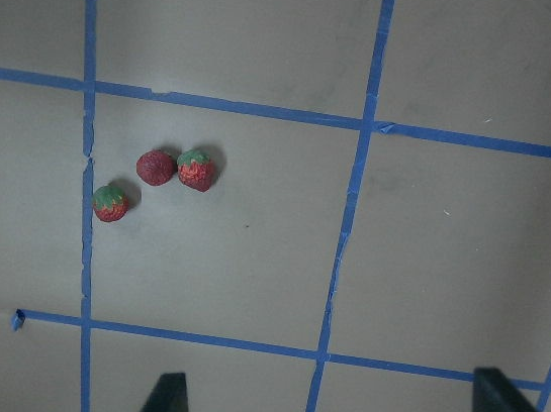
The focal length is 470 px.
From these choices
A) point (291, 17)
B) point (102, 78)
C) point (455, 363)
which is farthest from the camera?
point (455, 363)

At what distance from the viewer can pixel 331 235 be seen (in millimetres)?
439

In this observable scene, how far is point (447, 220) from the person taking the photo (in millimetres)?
427

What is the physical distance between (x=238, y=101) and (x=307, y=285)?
185mm

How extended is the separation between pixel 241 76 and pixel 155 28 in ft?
0.26

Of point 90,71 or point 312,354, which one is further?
point 312,354

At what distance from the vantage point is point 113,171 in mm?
435

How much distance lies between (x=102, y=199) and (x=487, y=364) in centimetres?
40.6

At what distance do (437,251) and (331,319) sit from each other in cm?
12.3

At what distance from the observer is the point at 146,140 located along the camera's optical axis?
16.75 inches

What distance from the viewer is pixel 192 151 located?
0.41 meters

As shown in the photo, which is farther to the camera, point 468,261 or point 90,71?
point 468,261

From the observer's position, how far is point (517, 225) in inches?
16.70

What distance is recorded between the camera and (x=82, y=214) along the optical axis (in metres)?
0.45

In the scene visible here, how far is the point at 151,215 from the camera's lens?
446mm

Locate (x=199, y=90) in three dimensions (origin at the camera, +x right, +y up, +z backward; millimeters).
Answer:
(-65, 100, -409)

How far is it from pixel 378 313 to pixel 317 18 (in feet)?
0.91

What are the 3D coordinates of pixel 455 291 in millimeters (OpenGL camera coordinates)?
(174, -83, -447)

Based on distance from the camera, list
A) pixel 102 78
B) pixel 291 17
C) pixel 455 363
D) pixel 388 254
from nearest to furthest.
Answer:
pixel 291 17
pixel 102 78
pixel 388 254
pixel 455 363

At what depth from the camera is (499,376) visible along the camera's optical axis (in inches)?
5.35

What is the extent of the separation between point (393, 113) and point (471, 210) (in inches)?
4.56

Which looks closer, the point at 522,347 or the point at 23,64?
the point at 23,64

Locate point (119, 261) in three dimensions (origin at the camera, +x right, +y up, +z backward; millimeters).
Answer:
(-151, -54, -461)
